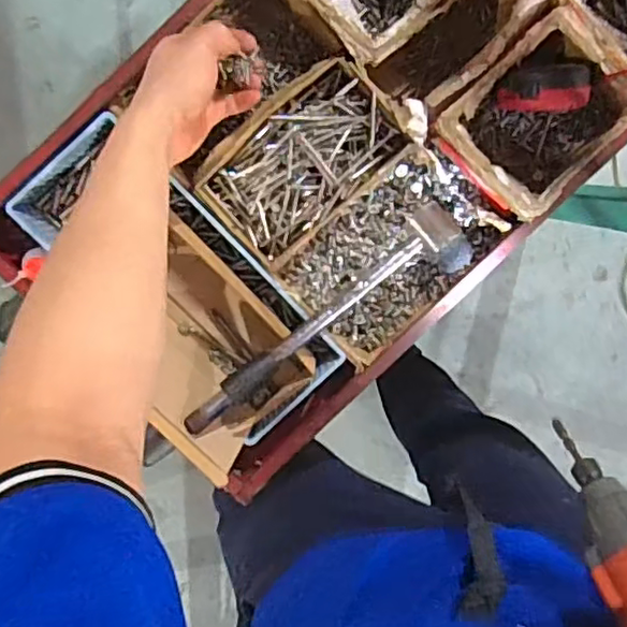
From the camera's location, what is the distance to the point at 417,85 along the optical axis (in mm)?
626

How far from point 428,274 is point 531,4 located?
25.2cm

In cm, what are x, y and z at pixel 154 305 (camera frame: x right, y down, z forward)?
(-9.6, -0.5, 41.1)

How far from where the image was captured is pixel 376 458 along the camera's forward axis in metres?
1.301

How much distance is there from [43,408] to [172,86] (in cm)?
24.5

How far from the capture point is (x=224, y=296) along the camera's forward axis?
0.617 metres

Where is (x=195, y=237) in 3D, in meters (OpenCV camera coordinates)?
(-0.101, -0.065, 0.578)

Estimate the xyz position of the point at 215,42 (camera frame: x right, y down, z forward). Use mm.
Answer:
(-74, -204, 495)

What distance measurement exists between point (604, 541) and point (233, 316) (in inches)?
13.68

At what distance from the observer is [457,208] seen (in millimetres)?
626

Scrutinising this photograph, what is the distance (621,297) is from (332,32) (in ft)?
3.275

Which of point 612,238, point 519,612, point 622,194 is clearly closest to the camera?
point 519,612

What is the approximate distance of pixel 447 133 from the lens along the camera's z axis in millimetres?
572

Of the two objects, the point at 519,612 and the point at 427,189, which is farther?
the point at 427,189

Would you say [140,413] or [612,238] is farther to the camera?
[612,238]

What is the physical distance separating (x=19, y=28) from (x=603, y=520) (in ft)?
3.879

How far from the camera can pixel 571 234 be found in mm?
1296

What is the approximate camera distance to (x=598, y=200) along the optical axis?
0.905m

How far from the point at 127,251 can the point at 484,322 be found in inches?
39.88

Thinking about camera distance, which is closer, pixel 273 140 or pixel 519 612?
pixel 519 612

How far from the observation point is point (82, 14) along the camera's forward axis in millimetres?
1180

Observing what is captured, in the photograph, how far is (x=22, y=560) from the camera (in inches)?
10.35

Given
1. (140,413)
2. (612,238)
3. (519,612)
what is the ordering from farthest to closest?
(612,238)
(519,612)
(140,413)
